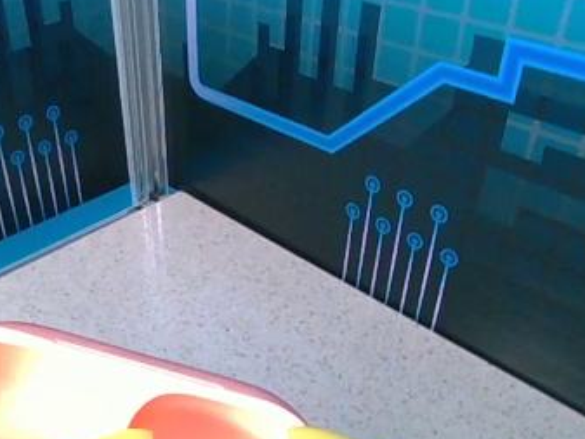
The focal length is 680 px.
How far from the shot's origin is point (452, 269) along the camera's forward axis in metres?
0.652

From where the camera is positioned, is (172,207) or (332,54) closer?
(332,54)

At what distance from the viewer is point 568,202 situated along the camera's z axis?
55.3 cm

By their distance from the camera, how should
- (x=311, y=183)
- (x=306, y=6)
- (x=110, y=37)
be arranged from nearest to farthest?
(x=306, y=6)
(x=311, y=183)
(x=110, y=37)

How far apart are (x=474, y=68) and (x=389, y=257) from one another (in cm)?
21.6

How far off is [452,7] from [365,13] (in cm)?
8.4

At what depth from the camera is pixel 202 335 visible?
0.664 m

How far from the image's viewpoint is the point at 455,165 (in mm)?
608

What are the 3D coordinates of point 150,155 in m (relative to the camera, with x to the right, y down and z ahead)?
(-0.190, -0.086, 0.891)

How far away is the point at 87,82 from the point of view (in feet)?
2.624

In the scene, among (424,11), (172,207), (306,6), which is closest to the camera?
(424,11)

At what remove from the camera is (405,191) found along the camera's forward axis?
2.149ft

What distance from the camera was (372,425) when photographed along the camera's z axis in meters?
0.586

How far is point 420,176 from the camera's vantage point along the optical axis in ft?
2.087

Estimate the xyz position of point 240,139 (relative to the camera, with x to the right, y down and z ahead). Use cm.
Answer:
(-6.1, -9.2, 78.6)

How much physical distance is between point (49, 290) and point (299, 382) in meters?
0.288

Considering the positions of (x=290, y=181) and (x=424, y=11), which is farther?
(x=290, y=181)

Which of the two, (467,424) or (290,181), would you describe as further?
(290,181)

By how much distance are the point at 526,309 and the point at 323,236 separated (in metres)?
0.224

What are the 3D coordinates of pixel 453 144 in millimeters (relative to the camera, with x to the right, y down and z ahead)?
(136, -64, 600)

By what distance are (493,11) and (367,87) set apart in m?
0.140

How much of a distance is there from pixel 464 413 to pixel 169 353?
10.59 inches

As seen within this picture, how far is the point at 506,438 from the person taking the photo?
58.5cm
